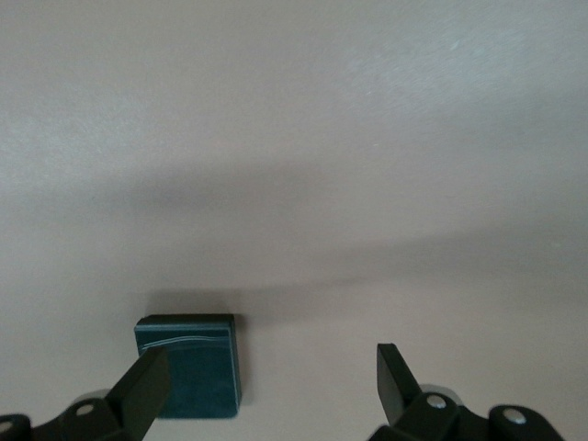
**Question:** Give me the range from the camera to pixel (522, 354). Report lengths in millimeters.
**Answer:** 265 mm

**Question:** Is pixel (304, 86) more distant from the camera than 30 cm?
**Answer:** no

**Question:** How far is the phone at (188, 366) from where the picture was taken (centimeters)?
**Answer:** 25.8 cm

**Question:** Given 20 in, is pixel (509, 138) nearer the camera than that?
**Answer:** yes

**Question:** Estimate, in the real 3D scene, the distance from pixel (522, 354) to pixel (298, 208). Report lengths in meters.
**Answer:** 0.202 m

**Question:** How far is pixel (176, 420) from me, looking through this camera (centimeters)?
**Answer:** 29.4 cm

